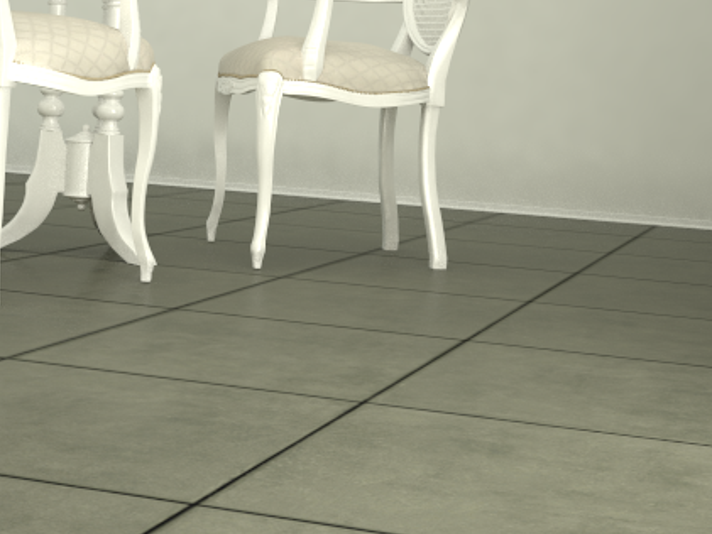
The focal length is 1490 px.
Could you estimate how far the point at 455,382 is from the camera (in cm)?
237

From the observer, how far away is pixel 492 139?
18.8ft

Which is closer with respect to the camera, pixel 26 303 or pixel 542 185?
pixel 26 303

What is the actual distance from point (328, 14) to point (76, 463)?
2.02 meters

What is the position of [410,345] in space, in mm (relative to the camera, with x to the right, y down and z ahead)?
(96, 137, 2684)

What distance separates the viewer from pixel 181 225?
179 inches

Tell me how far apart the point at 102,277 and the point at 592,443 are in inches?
62.1

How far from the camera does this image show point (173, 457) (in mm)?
1827

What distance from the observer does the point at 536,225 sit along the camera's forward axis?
526 centimetres

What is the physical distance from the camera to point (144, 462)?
180cm

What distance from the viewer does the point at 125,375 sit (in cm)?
228

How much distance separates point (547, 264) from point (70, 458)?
2.44m

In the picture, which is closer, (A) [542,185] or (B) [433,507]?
(B) [433,507]

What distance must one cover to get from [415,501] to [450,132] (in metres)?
4.18

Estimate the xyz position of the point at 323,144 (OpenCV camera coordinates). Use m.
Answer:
(-0.13, -0.49, 5.96)

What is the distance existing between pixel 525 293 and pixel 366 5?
2640 mm

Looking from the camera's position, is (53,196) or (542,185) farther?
(542,185)

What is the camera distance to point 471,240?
4.59m

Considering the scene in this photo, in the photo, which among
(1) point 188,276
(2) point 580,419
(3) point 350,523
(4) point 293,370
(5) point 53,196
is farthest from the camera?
(5) point 53,196

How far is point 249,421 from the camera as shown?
6.67 feet

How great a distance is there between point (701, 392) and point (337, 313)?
0.84 meters

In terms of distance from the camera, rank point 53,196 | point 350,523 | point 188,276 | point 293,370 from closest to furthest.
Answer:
point 350,523, point 293,370, point 188,276, point 53,196

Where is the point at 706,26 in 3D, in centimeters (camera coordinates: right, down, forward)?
(130, -89, 545)
